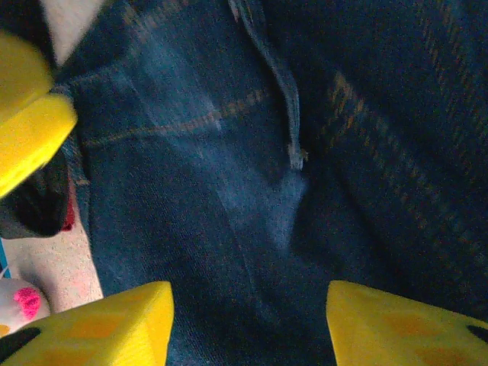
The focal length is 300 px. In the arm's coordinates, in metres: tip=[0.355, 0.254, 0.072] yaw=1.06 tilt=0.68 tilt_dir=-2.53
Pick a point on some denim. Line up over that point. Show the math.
Denim: pixel (328, 122)
Where the gripper would land: (307, 253)
Error right in the picture ≈ 0.006 m
Error up in the picture ≈ 0.054 m
Picture right, in the arm's axes = (cos(yaw), sin(yaw)) = (cos(1.06), sin(1.06)) = (0.489, 0.872)
Picture up, in the arm's axes = (-sin(yaw), cos(yaw)) = (-0.872, 0.489)
Move = error right × picture right + error up × picture up = 0.006 × (0.489, 0.872) + 0.054 × (-0.872, 0.489) = (-0.044, 0.032) m
New position = tip + move = (0.355, 0.254) + (-0.044, 0.032) = (0.311, 0.286) m
Distance to move = √((-0.044)² + 0.032²) = 0.054 m
Lined up to begin with (within 0.02 m)? 0.054 ≥ 0.02, so no
